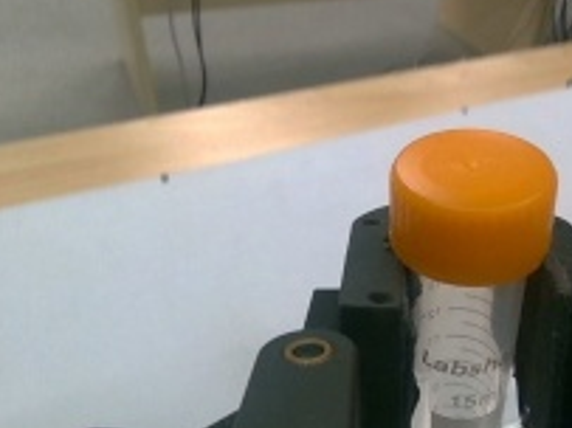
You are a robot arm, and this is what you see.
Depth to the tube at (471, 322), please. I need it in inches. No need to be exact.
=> 3 in
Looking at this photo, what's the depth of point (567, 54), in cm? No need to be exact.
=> 53 cm
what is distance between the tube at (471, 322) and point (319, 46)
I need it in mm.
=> 2124 mm
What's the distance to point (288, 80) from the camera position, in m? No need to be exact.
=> 1.92 m
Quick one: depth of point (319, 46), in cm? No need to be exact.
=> 213 cm
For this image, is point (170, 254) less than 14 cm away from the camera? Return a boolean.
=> false
